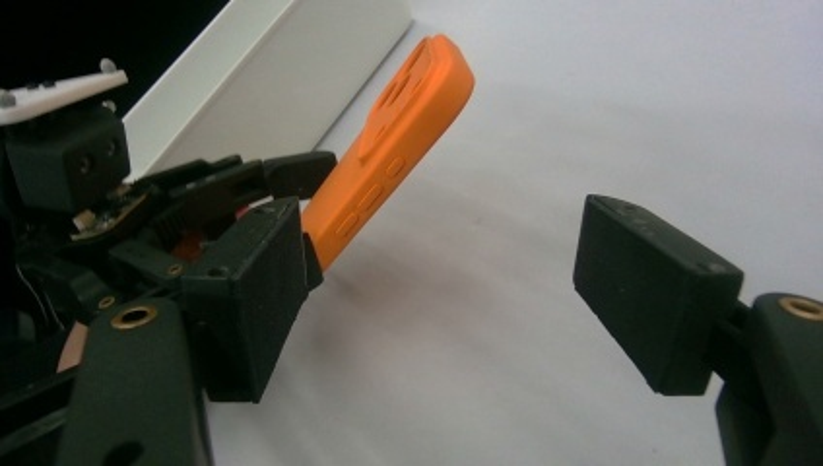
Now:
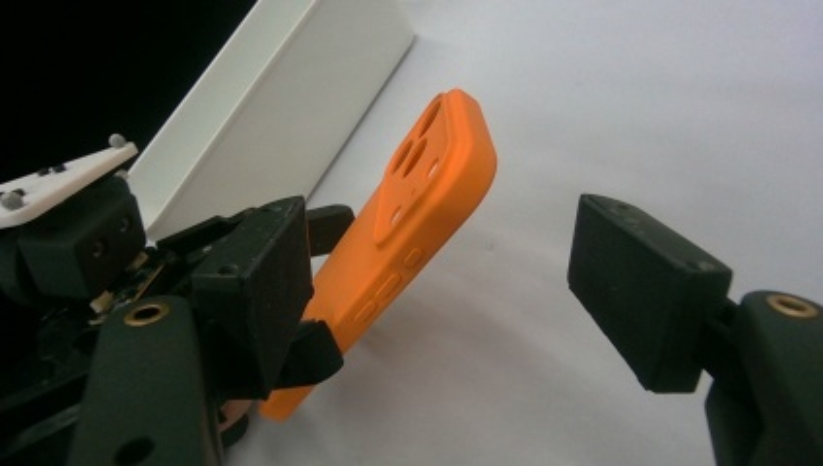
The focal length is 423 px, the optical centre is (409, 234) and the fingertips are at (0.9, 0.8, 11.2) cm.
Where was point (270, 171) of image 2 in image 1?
[269, 129]
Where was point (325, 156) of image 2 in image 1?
[323, 120]
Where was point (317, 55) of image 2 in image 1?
[320, 22]
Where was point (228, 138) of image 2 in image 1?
[231, 89]
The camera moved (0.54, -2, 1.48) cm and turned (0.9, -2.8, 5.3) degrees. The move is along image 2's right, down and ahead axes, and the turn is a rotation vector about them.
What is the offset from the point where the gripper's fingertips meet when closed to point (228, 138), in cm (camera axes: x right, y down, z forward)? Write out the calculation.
In image 1: (231, 89)
Lens distortion: small
With the camera's turn undone = (231, 89) rotated by (-0.9, 2.8, -5.3) degrees = (244, 115)
Shift in y = 115 − 138 = -23 px
Pixels from centre = 115 − 234 = -119 px
Depth = (focal length × move down − pixels from centre × move ahead) ÷ shift = (423 × (-2) − (-119) × 1.48) ÷ (-23) = (-846 − (-176.12)) ÷ (-23) = -669.88 ÷ (-23) = 29.1 cm
Right of the camera = (x − centre x) × depth ÷ focal length = (228 − 409) × 29.1 ÷ 423 = -12.5 cm
Down from the camera = (y − centre y) × depth ÷ focal length = (138 − 234) × 29.1 ÷ 423 = -6.6 cm
Offset = (right, down, depth) − fingertips = (-12.5, -6.6, 29.1) − (0.9, 0.8, 11.2) = (-13.4, -7.4, 17.9) cm
Between the fingers? no
